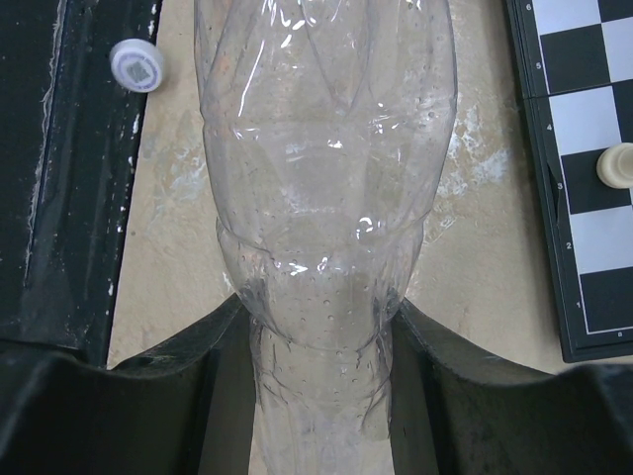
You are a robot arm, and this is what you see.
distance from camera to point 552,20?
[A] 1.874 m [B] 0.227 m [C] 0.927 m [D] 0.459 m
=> B
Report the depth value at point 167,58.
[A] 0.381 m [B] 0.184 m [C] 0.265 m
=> C
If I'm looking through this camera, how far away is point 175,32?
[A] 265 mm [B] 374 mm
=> A
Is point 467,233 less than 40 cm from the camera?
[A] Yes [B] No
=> A
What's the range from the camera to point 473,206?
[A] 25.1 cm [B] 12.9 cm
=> A
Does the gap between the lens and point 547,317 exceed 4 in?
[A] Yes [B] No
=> A
